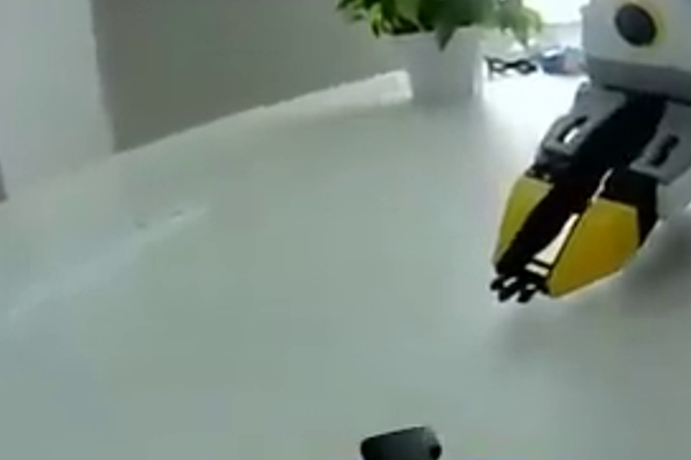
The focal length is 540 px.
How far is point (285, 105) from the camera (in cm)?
122.8
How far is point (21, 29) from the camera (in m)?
2.039
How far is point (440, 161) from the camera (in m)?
0.520
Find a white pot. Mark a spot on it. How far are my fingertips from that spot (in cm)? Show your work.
Where the fingertips would meet: pixel (399, 427), depth ≈ 12.4 cm
White pot: pixel (445, 74), depth ≈ 89.4 cm
Ahead = object depth − fingertip depth = 89.4 − 12.4 = 77.0 cm
Right of the fingertips ≈ 6.3 cm
Down from the fingertips ≈ -29.7 cm
Total distance = √(ahead² + right² + down²) = √(77.0² + 6.3² + (-29.7)²) = 82.8 cm
